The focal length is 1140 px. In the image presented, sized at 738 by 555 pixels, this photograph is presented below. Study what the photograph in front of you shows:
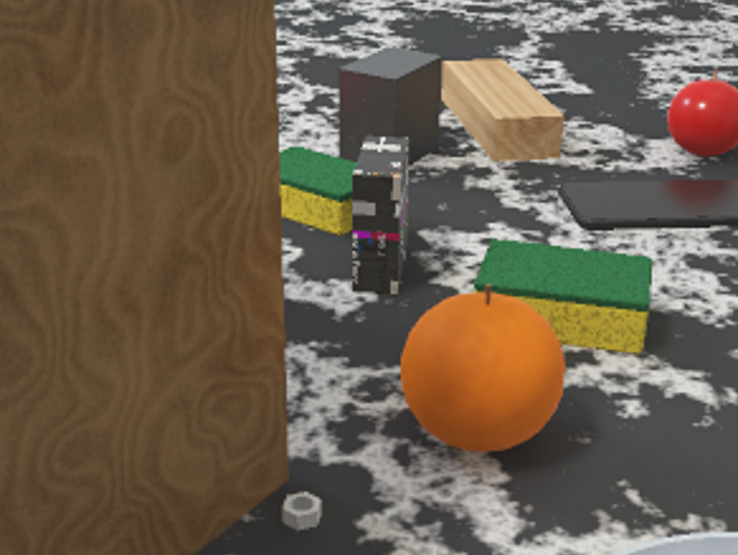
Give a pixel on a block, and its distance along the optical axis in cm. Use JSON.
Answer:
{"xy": [391, 102], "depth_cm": 89.2}

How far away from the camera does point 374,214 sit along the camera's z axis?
0.708 metres

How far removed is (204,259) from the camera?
45.7cm

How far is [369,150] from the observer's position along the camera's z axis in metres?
0.735

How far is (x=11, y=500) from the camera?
0.402m
